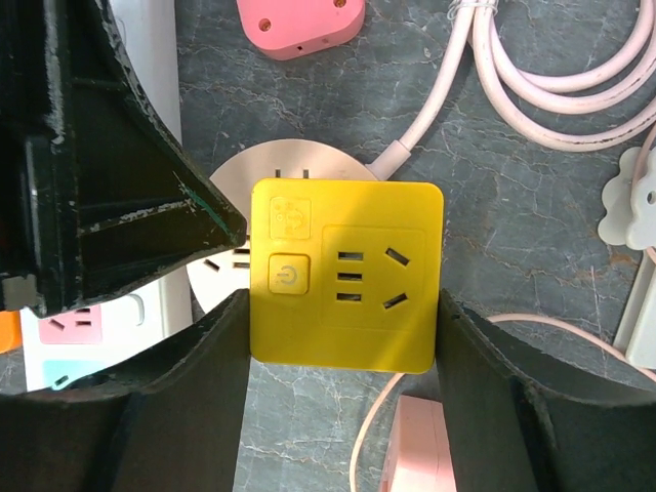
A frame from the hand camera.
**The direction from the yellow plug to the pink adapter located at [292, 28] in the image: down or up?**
Up

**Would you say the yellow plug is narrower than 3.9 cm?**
No

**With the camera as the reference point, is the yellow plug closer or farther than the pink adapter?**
Closer

